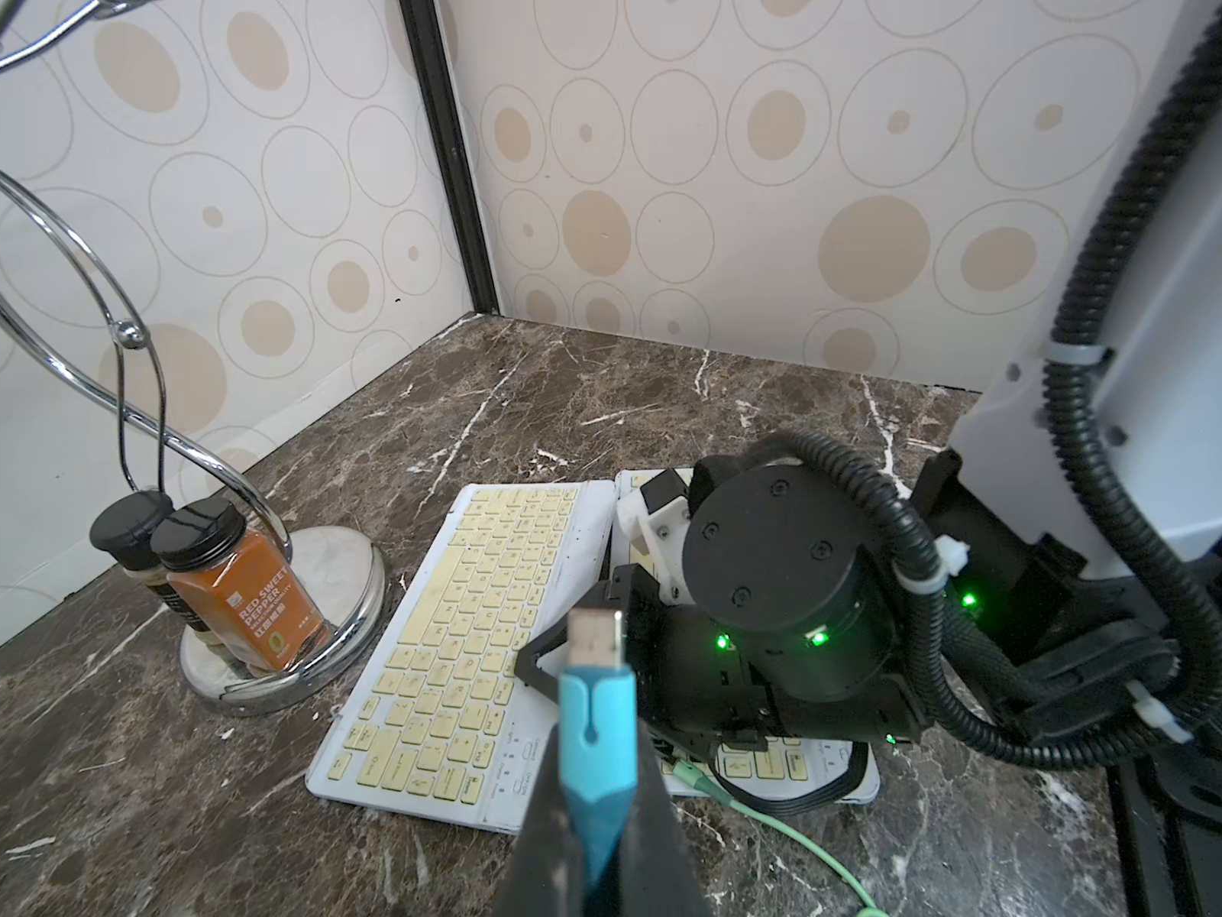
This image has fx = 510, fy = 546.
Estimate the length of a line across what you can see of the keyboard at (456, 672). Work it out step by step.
Real size ≈ 24.2 cm
Opposite edges: (409, 813), (520, 485)
Size in the image = √((520 − 409)² + (813 − 485)²) = 346 px
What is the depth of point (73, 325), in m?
0.44
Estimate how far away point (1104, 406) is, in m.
0.13
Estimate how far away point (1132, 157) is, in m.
0.11
